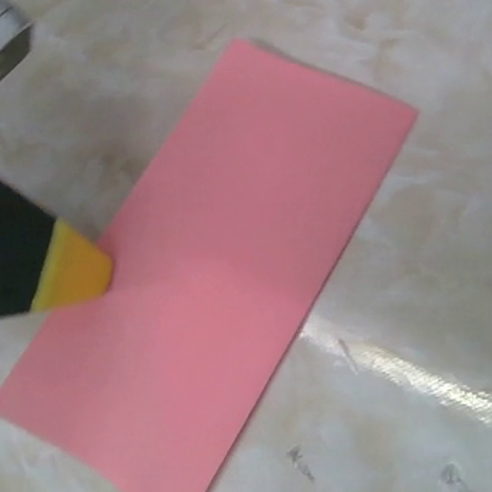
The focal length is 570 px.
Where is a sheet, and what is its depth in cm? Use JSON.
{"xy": [237, 243], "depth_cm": 24.5}
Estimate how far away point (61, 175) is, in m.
0.307
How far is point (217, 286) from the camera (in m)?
0.242
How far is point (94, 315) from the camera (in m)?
0.263
